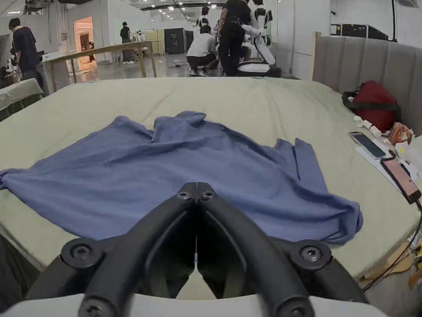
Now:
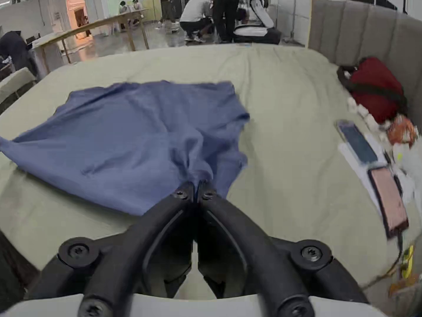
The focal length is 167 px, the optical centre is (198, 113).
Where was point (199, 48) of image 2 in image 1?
[217, 79]
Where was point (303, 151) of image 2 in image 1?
[332, 152]
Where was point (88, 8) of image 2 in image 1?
[95, 34]
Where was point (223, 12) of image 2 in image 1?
[228, 49]
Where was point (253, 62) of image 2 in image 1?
[272, 91]
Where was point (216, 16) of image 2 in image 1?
[222, 53]
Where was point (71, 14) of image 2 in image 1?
[77, 37]
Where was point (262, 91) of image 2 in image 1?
[288, 113]
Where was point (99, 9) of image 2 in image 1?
[106, 36]
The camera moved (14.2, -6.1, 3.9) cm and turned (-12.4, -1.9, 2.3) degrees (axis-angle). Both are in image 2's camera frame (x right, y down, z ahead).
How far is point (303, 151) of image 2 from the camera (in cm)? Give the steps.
Same point in image 1: (332, 152)
Lens distortion: too large to triangulate
Depth by eye ≈ 28.6 cm
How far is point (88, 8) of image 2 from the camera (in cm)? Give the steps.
Same point in image 1: (95, 34)
Lens distortion: too large to triangulate
Depth by eye ≈ 504.0 cm
